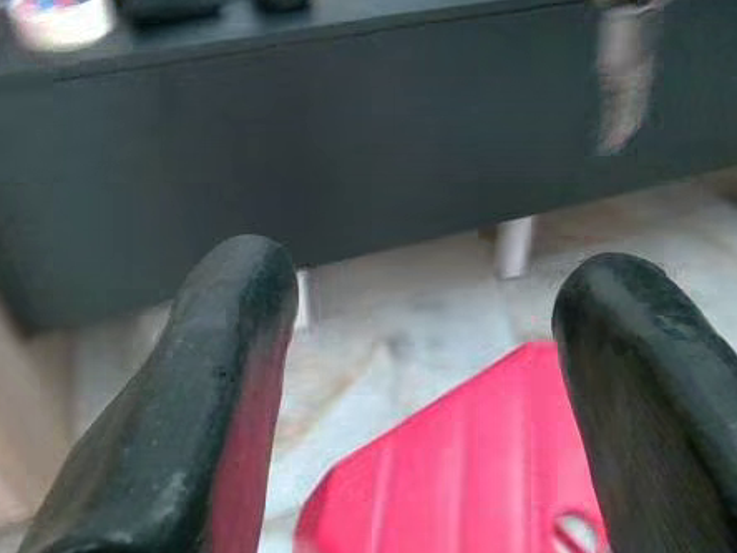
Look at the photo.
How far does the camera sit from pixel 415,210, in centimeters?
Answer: Approximately 90.8 centimeters.
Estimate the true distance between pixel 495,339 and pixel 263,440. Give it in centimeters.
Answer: Approximately 108.3 centimeters.
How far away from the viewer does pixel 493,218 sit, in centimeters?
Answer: Approximately 96.9 centimeters.
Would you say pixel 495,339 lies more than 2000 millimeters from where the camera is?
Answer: No.
